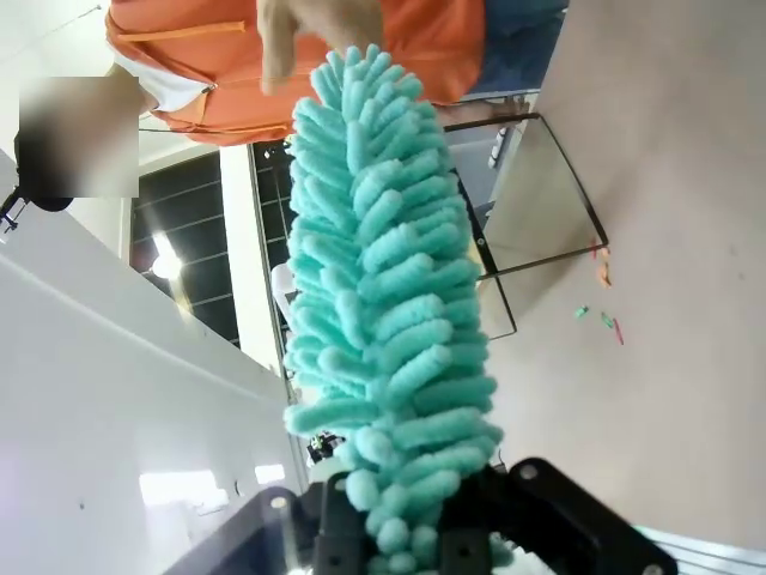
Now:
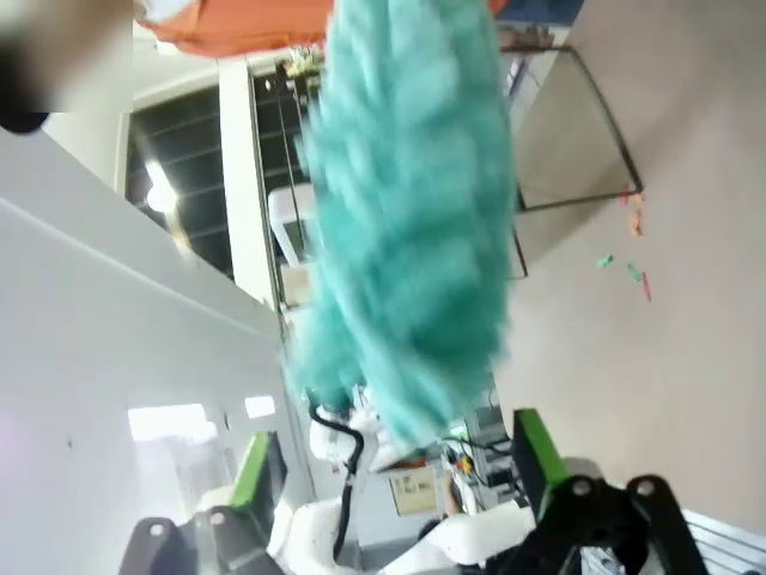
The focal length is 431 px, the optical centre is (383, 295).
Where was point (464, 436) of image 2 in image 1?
hidden
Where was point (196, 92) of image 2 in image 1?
[199, 158]
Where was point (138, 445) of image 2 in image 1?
[149, 509]
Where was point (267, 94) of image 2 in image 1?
[267, 162]
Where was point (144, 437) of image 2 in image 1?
[154, 502]
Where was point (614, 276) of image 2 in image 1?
[589, 324]
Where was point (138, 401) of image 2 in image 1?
[149, 467]
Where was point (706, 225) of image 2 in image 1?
[664, 270]
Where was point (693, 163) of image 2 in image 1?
[647, 215]
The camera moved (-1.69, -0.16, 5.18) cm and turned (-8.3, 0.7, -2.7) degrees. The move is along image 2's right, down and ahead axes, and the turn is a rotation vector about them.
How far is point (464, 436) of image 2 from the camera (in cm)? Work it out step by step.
Match in image 1: hidden, so can't triangulate
Depth by eye ≈ 226.7 cm
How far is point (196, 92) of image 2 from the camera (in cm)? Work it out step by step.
Match in image 1: (199, 158)
Lens distortion: too large to triangulate
Depth by eye ≈ 529.5 cm
